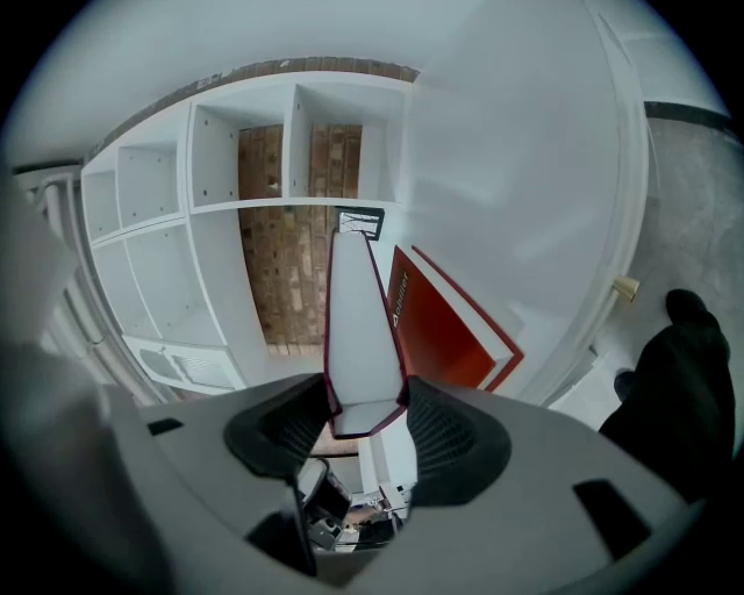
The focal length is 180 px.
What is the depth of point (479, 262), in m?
0.154
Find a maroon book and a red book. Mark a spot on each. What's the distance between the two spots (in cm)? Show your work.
Maroon book: pixel (363, 308), depth ≈ 11.8 cm
Red book: pixel (448, 325), depth ≈ 15.2 cm
Difference across the image ≈ 7.8 cm
Depth difference = 15.2 − 11.8 = 3.4 cm
Distance = √(difference across the image² + depth difference²) = √(7.8² + 3.4²) = 8.5 cm
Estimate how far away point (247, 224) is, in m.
0.583
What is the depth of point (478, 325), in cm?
13.2
